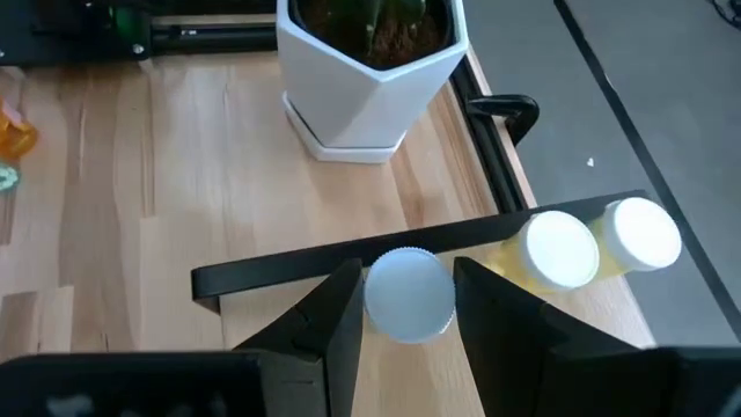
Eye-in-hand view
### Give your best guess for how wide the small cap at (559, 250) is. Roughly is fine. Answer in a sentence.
Edge to edge, the small cap at (559, 250) spans 3 cm.

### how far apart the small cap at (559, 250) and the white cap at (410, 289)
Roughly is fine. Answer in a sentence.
The distance separating the small cap at (559, 250) and the white cap at (410, 289) is roughly 6 cm.

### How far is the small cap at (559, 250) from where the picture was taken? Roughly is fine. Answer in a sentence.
In camera coordinates, the small cap at (559, 250) has a depth of 12 cm.

